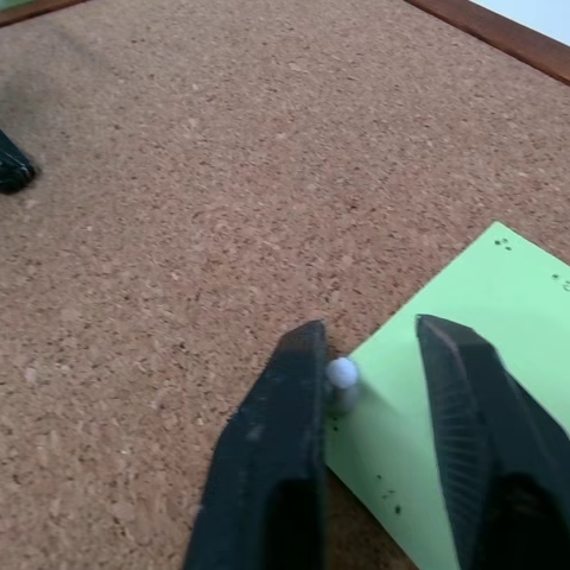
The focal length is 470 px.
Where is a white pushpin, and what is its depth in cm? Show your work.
Position in the image: (342, 374)
Edges: (342, 358), (342, 413)
Span in the image = 413 - 358 = 55 px
Actual span ≈ 1.2 cm
Distance = focal length * actual span / span in the image = 470 * 1.2 / 55 = 10.3 cm
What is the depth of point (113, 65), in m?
0.202
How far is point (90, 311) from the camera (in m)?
0.121
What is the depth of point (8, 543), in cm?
8.9
